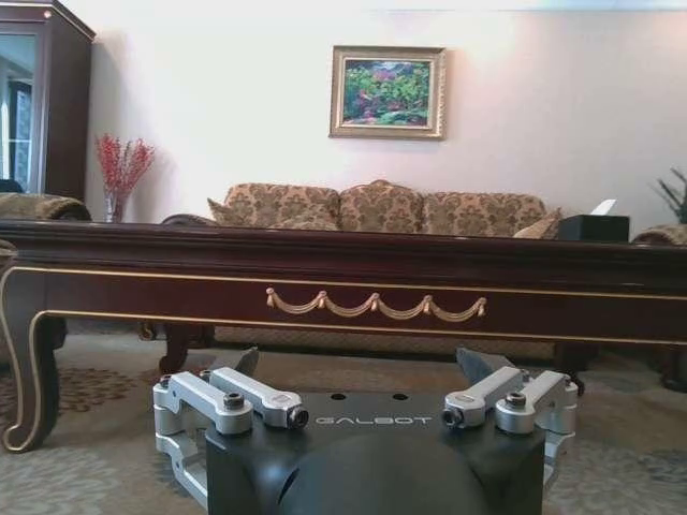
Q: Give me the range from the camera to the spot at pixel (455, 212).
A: About 2.62 m.
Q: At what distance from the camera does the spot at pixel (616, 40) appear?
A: Maybe 2.90 m.
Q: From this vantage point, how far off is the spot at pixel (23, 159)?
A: Roughly 2.80 m.
